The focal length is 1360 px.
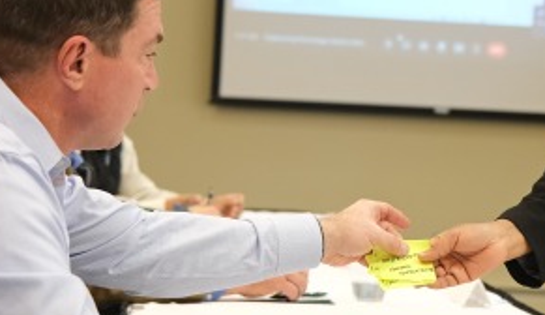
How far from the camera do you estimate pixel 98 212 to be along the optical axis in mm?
2158

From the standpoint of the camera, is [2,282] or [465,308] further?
[465,308]

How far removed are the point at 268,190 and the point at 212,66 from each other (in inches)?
25.1

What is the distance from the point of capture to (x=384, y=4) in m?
6.32

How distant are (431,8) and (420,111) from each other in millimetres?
486

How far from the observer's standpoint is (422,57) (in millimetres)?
6355

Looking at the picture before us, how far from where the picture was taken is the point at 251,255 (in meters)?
2.21

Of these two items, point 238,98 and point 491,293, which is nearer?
point 491,293

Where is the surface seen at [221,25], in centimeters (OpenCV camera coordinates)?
(-23, -61, 630)

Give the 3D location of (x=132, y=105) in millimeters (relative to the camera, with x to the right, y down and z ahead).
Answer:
(-181, -67, 1782)

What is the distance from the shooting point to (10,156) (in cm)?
155

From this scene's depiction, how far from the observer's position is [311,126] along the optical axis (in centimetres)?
642

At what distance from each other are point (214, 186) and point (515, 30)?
1.60 meters

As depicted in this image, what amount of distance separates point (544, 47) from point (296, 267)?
4.36m

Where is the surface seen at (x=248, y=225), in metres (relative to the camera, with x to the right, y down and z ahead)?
(-0.04, 0.11, 2.25)

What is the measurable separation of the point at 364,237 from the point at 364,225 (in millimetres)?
19

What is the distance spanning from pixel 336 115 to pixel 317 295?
3.26 metres

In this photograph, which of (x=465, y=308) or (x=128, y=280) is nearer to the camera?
(x=128, y=280)

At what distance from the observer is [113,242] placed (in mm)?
2162

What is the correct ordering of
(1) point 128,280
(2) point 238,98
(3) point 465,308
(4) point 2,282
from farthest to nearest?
(2) point 238,98
(3) point 465,308
(1) point 128,280
(4) point 2,282

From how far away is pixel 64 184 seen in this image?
6.80ft

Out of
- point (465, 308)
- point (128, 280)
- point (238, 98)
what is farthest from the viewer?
point (238, 98)

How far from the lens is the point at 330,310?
115 inches
